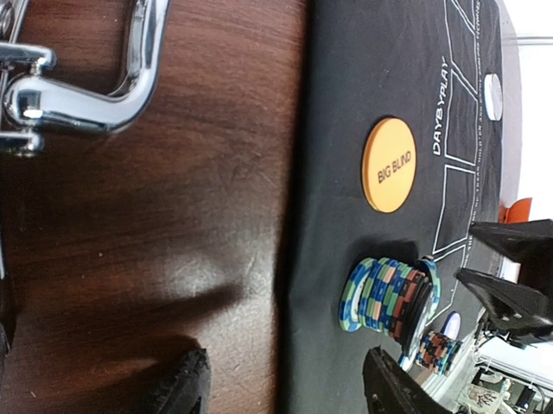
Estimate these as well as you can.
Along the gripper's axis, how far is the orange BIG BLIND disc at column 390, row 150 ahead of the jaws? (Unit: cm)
7.4
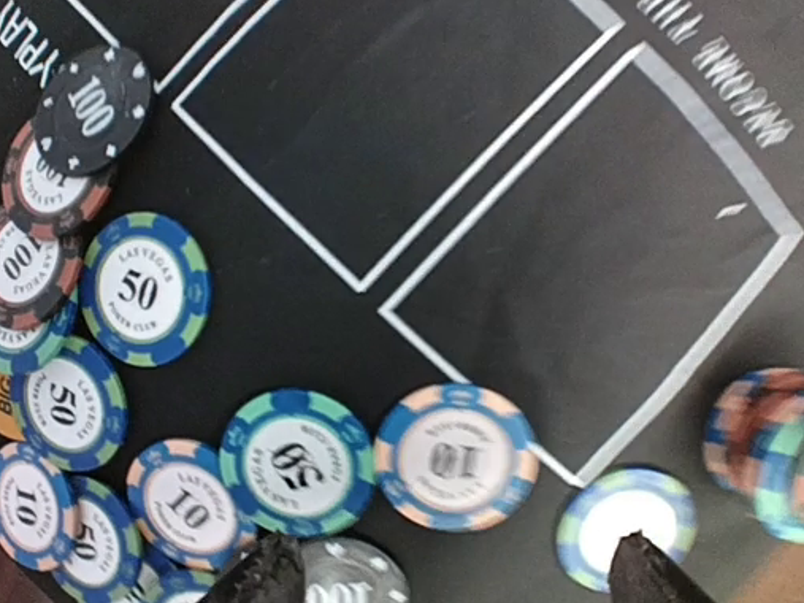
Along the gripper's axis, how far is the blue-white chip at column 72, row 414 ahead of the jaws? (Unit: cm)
2.9
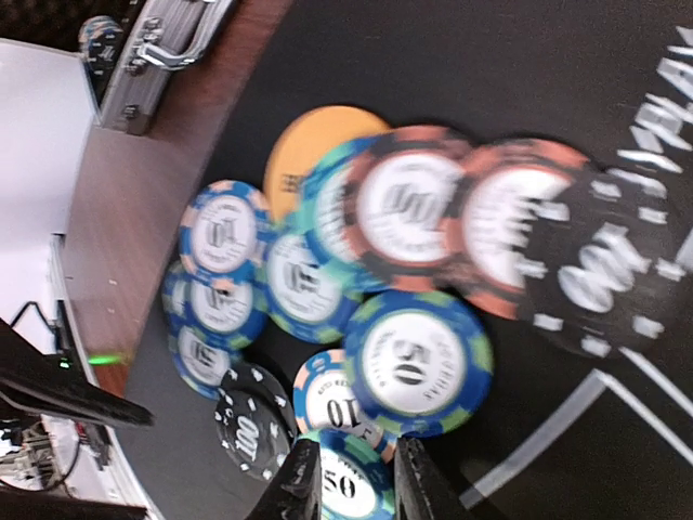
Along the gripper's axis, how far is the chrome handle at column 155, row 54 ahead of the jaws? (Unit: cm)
12.1
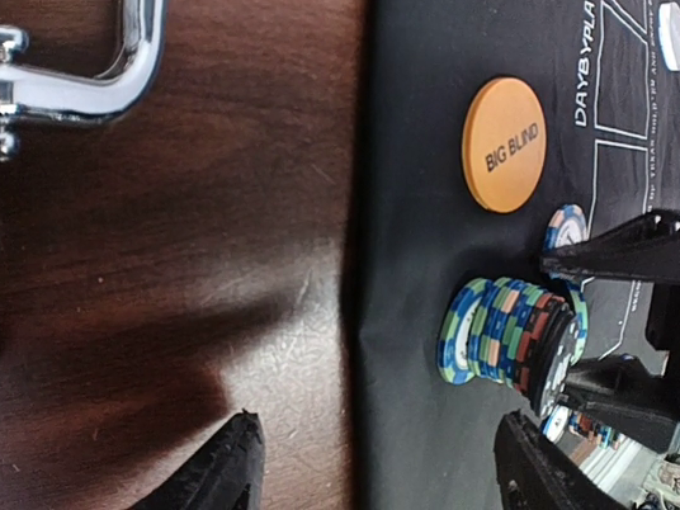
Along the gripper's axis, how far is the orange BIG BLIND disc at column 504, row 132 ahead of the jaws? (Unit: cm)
7.9
